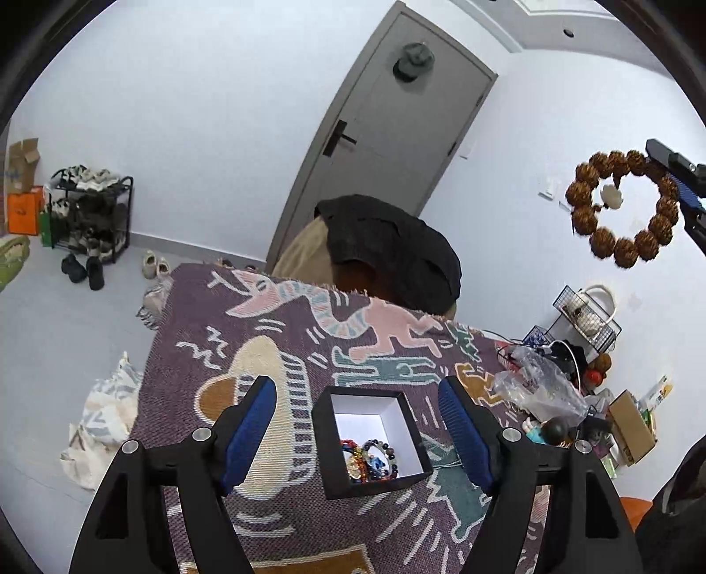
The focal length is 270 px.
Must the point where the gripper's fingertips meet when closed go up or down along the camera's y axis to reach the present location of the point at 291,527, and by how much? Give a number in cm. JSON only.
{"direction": "down", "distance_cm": 17.6}

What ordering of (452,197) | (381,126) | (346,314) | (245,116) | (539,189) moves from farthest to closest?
1. (452,197)
2. (381,126)
3. (245,116)
4. (539,189)
5. (346,314)

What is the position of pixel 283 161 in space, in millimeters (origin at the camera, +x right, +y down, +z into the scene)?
(-424, -855, 1391)

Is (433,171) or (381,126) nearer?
(381,126)

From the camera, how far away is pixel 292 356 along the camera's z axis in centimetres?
37.9

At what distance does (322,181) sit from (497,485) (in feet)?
5.601

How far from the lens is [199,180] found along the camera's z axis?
1.294 metres

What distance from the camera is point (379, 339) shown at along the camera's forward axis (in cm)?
50.7

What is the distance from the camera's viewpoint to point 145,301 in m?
0.348

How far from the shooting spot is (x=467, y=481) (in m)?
0.317

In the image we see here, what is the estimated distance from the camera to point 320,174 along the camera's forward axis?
4.914 ft

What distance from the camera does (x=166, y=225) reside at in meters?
1.389

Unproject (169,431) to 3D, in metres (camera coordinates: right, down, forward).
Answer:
(-0.186, 0.124, 0.204)

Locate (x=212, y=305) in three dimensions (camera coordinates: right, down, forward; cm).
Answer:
(-21.7, -0.3, 37.3)

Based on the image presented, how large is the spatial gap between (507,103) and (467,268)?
1.161 metres

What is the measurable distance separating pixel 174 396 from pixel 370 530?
0.841 feet

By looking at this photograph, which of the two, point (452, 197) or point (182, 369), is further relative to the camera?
point (452, 197)

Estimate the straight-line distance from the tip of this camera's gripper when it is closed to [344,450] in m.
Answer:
0.203

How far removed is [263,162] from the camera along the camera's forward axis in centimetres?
136.1

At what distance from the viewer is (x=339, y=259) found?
0.648 meters

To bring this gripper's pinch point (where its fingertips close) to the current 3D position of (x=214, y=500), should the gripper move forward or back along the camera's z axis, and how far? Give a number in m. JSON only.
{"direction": "back", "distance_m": 0.082}

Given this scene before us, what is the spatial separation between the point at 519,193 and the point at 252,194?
59.45 inches

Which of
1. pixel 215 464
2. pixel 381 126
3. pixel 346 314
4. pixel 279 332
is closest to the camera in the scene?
pixel 215 464

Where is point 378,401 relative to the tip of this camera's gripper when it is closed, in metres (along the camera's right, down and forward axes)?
(0.030, 0.084, 0.199)

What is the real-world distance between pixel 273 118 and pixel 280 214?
617mm

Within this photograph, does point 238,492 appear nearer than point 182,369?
Yes

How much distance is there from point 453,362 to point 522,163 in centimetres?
123.6
